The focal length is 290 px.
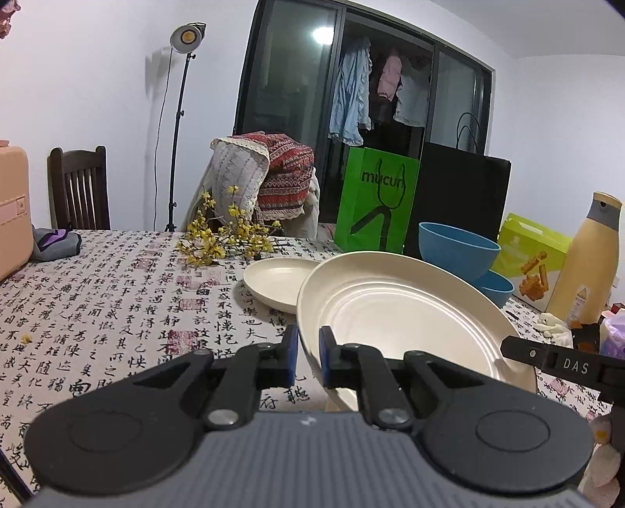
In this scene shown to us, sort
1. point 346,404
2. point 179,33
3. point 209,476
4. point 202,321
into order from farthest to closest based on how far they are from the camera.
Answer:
point 179,33
point 202,321
point 346,404
point 209,476

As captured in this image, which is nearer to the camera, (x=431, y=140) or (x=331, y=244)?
(x=331, y=244)

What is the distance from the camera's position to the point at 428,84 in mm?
2588

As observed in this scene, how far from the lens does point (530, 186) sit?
227.3 centimetres

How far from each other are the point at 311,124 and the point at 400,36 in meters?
1.304

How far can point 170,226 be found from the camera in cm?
172.6

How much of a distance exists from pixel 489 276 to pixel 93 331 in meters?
0.708

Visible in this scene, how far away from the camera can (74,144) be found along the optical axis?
75.1 cm

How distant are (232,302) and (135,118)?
5.145 ft

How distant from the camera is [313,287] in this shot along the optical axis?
0.666 feet

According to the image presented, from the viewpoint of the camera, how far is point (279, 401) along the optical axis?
26.3 cm

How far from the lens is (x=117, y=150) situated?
1189mm

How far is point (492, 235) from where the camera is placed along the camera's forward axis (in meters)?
0.681

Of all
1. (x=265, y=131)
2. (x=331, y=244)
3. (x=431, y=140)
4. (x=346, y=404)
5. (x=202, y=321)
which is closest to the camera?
(x=346, y=404)

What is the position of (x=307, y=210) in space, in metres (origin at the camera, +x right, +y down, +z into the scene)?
(-0.012, -0.228, 1.330)

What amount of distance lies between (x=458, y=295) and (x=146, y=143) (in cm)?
197.4

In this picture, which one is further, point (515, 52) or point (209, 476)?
point (515, 52)

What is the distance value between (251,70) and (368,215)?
1712mm

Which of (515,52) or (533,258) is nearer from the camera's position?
(533,258)

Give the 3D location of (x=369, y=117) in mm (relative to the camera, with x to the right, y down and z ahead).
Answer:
(618, -1481, 2738)

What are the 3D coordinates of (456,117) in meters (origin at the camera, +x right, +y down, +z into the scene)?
(1.430, -1.391, 2.334)

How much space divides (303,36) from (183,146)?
1258mm

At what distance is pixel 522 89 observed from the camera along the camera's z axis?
2.154m
